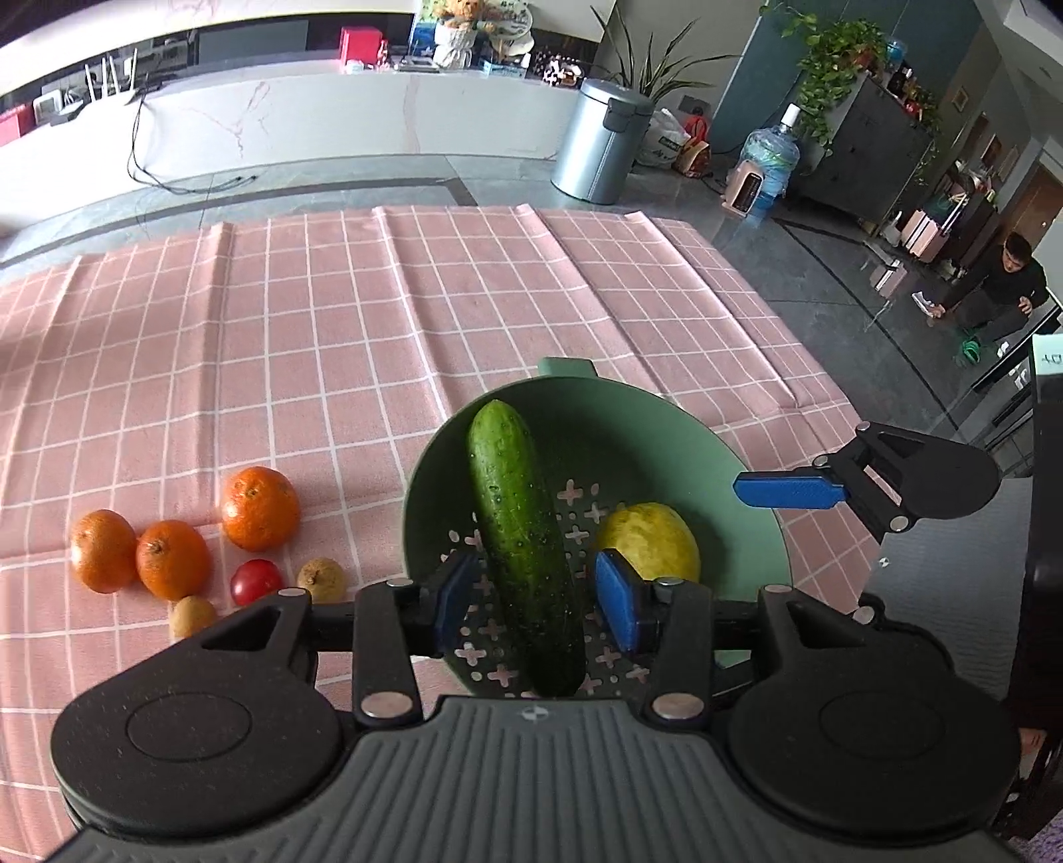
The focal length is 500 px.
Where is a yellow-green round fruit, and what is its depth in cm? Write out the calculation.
Location: (652, 542)
Opposite edges: (596, 539), (696, 543)
Size in pixels = √((696 − 596)² + (543 − 539)²) = 100 px
Physical size ≈ 5.3 cm
Depth = focal length × physical size ÷ size in pixels = 500 × 5.3 ÷ 100 = 26.5 cm
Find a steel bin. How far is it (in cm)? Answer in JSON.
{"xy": [601, 150], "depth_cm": 133.7}
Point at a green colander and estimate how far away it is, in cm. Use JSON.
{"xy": [672, 432], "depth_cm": 27.7}
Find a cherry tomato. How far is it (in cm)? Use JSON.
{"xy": [256, 581], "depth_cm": 21.1}
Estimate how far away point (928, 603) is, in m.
0.106
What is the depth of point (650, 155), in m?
1.833
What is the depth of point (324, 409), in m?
0.305
